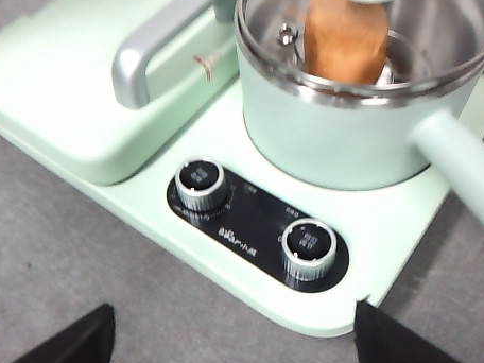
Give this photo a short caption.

Mint-green electric cooker on a grey surface

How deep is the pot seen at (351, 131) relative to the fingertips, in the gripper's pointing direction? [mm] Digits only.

169

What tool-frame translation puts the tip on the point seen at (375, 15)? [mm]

85 to the right, 73 up, 209 forward

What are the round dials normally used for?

Adjusting the cooker's settings

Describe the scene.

A pale green electric cooking appliance sits on a grey surface, with two silver-rimmed black dials on a black control panel. On the right is a matching round pot with a metal rim and a long handle, with something orange-brown at its top. On the left is a raised pale green section with a silver-grey handle, and dark gripper tips show at the bottom edge.

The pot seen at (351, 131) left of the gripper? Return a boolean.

false

